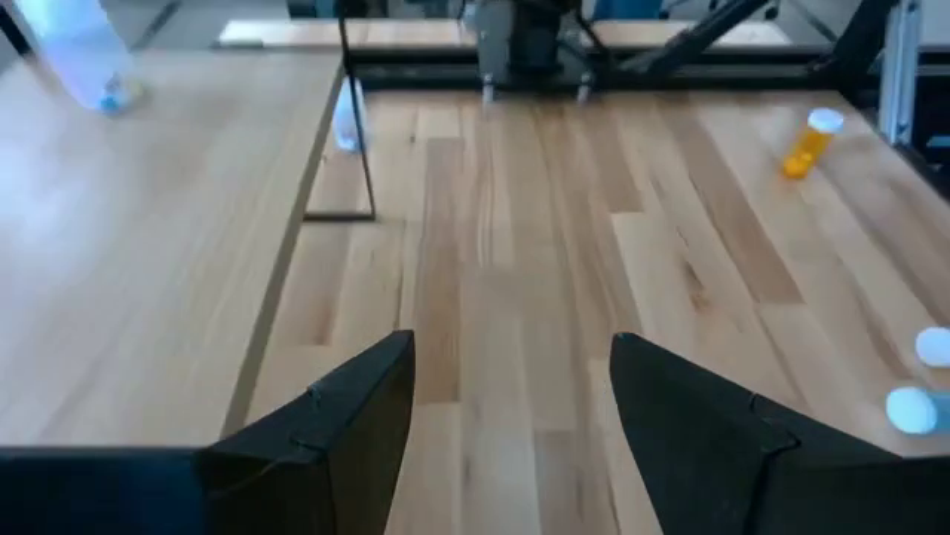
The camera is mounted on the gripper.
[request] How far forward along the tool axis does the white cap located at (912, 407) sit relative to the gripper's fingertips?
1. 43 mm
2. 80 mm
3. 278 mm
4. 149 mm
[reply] 4.
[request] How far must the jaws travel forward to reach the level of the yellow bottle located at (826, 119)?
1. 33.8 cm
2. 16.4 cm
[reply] 1.
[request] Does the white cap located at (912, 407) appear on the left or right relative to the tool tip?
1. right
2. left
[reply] 1.
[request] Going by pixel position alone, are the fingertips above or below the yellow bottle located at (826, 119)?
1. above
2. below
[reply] 2.
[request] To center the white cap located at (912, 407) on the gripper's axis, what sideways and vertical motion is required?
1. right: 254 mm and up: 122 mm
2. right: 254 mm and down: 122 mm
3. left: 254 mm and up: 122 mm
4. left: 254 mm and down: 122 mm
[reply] 2.
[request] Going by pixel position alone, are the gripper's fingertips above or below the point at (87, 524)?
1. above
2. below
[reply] 1.
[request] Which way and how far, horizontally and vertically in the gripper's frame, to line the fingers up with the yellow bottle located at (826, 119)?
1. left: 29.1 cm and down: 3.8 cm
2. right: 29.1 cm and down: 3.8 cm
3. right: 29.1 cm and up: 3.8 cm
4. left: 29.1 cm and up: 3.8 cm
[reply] 3.
